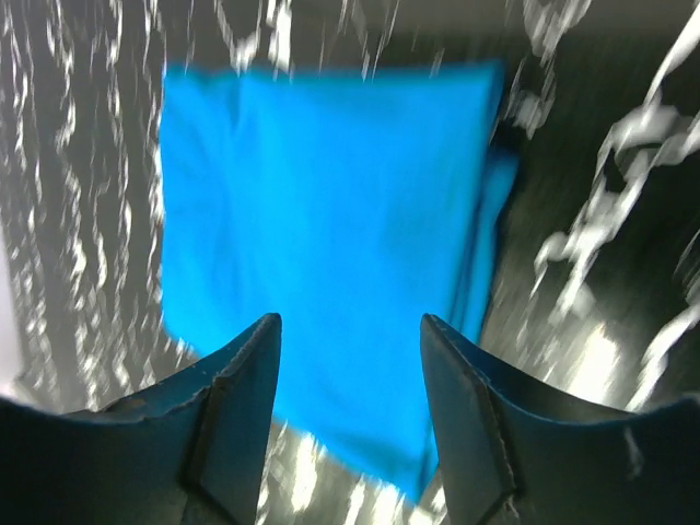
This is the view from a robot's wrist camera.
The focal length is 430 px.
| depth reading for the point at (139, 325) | 17 inches |
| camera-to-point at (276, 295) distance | 10 inches |
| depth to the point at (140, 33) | 13 inches |
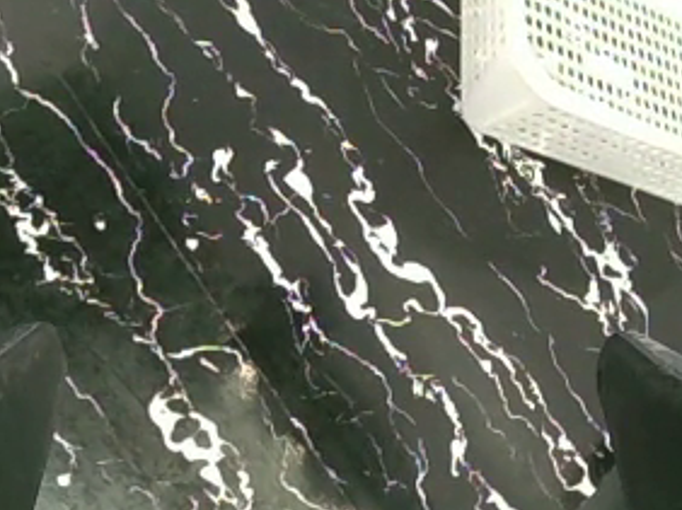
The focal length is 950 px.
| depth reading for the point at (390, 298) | 22 inches |
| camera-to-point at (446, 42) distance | 25 inches |
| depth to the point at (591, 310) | 25 inches |
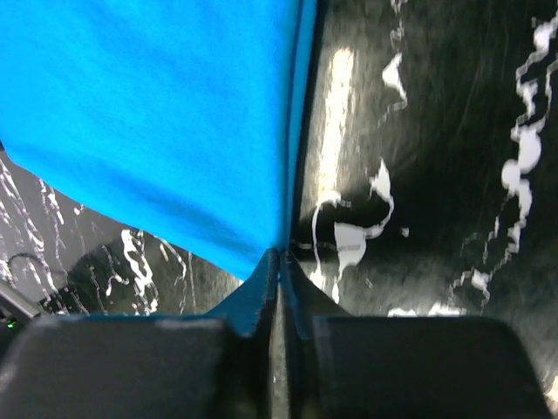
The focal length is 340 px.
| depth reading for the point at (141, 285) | 10 inches |
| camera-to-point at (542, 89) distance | 3 inches |
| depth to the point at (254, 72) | 5 inches |
